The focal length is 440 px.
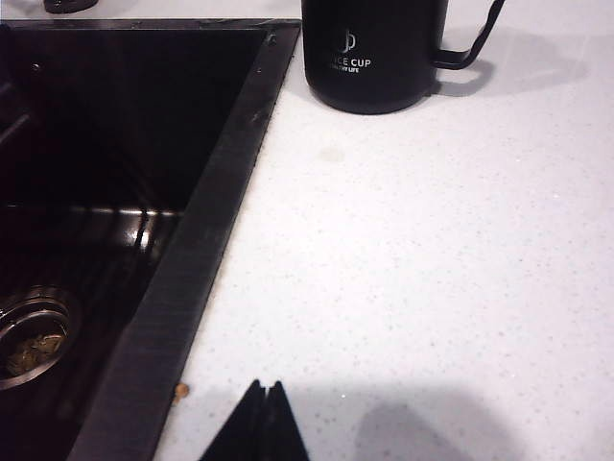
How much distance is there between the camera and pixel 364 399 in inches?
5.59

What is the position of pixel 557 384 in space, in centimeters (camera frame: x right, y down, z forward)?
(8.0, 5.1, 14.3)

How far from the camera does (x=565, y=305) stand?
0.16m

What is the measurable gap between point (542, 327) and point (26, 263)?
496 mm

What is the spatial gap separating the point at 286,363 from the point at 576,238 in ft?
0.44

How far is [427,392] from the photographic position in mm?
143

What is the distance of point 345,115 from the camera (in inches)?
10.52

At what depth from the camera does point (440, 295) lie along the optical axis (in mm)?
170

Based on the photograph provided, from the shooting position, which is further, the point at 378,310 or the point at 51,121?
the point at 51,121

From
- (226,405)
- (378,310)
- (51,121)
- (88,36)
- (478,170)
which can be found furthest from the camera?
(51,121)

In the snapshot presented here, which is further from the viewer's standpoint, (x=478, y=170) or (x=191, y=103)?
(x=191, y=103)

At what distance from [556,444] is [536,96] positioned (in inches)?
8.42

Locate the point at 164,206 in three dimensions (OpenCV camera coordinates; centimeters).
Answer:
(-16.7, -2.5, 49.3)

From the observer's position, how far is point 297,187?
221 mm

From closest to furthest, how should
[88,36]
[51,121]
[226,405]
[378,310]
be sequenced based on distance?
1. [226,405]
2. [378,310]
3. [88,36]
4. [51,121]

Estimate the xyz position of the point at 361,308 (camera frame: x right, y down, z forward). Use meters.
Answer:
(0.019, 0.031, 0.167)

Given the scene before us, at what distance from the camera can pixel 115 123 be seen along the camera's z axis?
423 mm

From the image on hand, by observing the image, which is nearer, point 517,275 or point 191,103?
point 517,275

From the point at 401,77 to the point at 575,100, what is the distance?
11.0 centimetres

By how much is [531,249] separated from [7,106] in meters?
0.44

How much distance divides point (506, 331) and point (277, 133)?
16.3 cm

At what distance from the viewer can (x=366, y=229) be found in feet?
0.65

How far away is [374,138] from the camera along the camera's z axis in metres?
0.25
